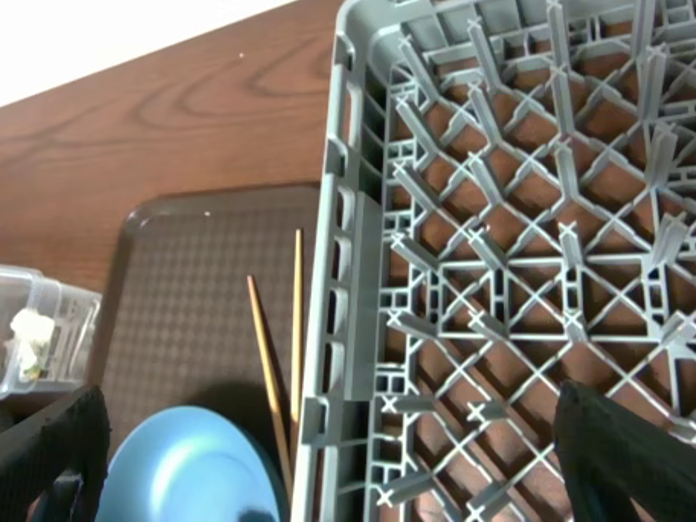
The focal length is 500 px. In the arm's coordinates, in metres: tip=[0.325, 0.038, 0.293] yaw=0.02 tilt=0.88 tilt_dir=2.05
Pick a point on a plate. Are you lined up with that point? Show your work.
Plate: at (190, 467)
Spot straight below the gripper: (537, 421)
Error right in the picture ≈ -0.307 m
Error up in the picture ≈ -0.045 m
Picture right, in the arm's axes = (cos(yaw), sin(yaw)) = (cos(0.02), sin(0.02)) = (1.000, 0.020)
Picture up, in the arm's axes = (-sin(yaw), cos(yaw)) = (-0.020, 1.000)
Move = error right × picture right + error up × picture up = -0.307 × (1.000, 0.020) + (-0.045) × (-0.020, 1.000) = (-0.306, -0.051) m
New position = tip + move = (0.325, 0.038) + (-0.306, -0.051) = (0.019, -0.013) m
Distance to move = √((-0.306)² + (-0.051)²) = 0.310 m
Lined up (within 0.02 m)? 0.310 ≥ 0.02, so no
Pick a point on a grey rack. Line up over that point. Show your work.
Grey rack: at (617, 89)
Spot straight below the gripper: (537, 421)
Error right in the picture ≈ 0.086 m
Error up in the picture ≈ 0.237 m
Picture right, in the arm's axes = (cos(yaw), sin(yaw)) = (cos(0.02), sin(0.02)) = (1.000, 0.020)
Picture up, in the arm's axes = (-sin(yaw), cos(yaw)) = (-0.020, 1.000)
Move = error right × picture right + error up × picture up = 0.086 × (1.000, 0.020) + 0.237 × (-0.020, 1.000) = (0.081, 0.239) m
New position = tip + move = (0.325, 0.038) + (0.081, 0.239) = (0.406, 0.277) m
Distance to move = √(0.081² + 0.239²) = 0.252 m
Already lined up (within 0.02 m)? 0.252 ≥ 0.02, so no
